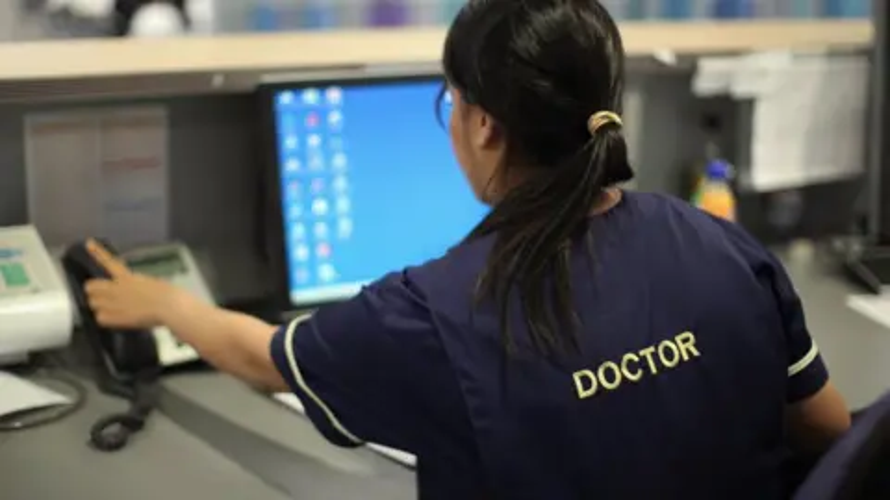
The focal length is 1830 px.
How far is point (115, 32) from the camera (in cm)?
232.1
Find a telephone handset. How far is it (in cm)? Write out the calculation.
Position in the image: (114, 358)
Edges: (80, 243), (134, 432)
Span in pixels = √((134 - 80)² + (432 - 243)²) = 197 px
Real span ≈ 24.0 cm
Distance = focal length × real span / span in pixels = 1830 × 24.0 / 197 = 222.9 cm
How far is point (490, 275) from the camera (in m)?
1.826
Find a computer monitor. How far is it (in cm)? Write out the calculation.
Position in the image: (360, 184)
Edges: (334, 300), (384, 78)
Span in pixels = √((384 - 334)² + (300 - 78)²) = 228 px
Real span ≈ 30.1 cm
Distance = focal length × real span / span in pixels = 1830 × 30.1 / 228 = 241.6 cm
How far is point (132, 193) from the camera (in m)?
2.434
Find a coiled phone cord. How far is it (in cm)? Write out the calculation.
Position in the image: (127, 421)
Edges: (97, 449), (156, 384)
Span in pixels = √((156 - 97)² + (449 - 384)²) = 88 px
Real span ≈ 10.3 cm
Distance = focal length × real span / span in pixels = 1830 × 10.3 / 88 = 214.2 cm
